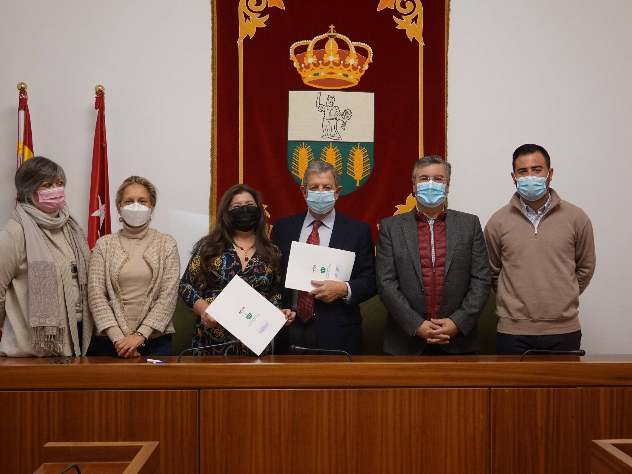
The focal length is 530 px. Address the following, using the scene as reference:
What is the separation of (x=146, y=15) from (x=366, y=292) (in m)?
2.52

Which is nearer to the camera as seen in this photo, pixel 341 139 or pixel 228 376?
pixel 228 376

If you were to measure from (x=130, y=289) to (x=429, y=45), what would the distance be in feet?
8.38

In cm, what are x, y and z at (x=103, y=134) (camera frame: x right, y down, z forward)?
(-139, -67, 350)

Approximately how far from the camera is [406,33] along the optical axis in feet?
12.0

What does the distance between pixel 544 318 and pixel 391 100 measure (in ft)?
6.15

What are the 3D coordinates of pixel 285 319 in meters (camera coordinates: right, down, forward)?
(-0.13, 0.35, 2.26)

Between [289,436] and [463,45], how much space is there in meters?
2.95

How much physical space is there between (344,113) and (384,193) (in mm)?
611

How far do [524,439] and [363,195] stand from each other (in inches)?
79.8

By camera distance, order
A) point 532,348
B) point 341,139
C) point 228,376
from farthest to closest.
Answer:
1. point 341,139
2. point 532,348
3. point 228,376

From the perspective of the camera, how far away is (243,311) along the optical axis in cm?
214

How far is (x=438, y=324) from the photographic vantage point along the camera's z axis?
240cm

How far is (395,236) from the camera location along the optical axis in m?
2.56

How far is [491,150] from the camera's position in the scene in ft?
12.0

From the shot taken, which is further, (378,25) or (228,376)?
(378,25)

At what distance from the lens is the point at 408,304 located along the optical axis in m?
2.43

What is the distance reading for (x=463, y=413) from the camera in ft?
6.25

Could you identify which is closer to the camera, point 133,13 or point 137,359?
point 137,359

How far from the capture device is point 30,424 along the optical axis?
6.19 ft

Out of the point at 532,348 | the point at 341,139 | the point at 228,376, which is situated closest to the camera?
the point at 228,376

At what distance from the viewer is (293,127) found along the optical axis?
3610 millimetres

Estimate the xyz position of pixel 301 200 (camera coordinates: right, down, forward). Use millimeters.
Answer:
(-100, -251, 3601)
